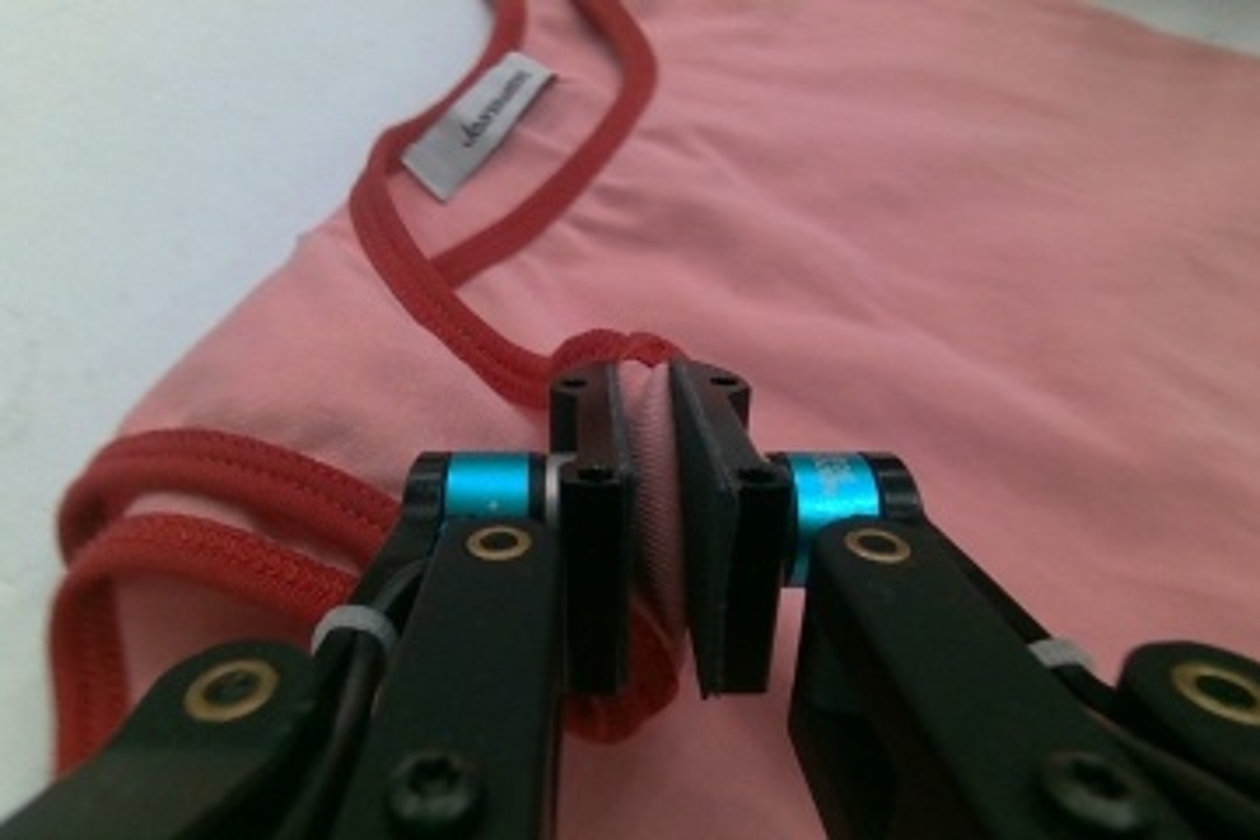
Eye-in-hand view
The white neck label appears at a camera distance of 20 centimetres.
